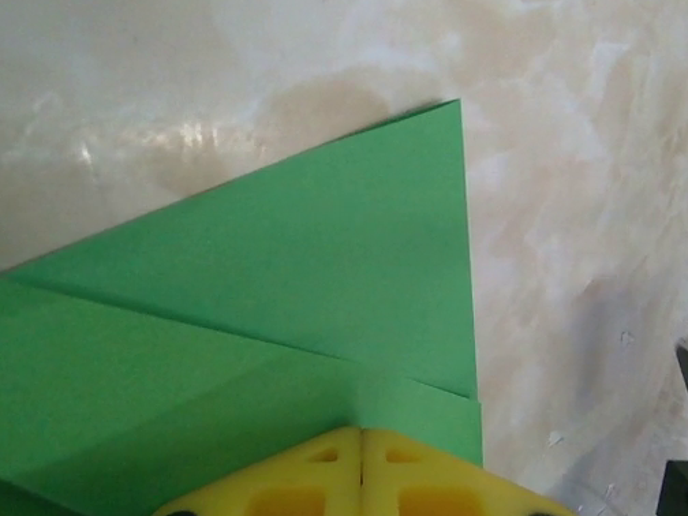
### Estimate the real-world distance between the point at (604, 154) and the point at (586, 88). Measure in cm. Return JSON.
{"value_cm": 2.3}

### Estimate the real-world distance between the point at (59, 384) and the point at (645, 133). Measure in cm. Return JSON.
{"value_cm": 16.6}

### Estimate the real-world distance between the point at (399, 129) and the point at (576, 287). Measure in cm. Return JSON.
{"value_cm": 8.9}

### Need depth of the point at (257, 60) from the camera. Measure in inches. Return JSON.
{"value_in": 2.6}

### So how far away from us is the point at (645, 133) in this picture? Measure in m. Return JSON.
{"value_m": 0.158}

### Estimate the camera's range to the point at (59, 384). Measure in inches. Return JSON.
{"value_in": 2.2}

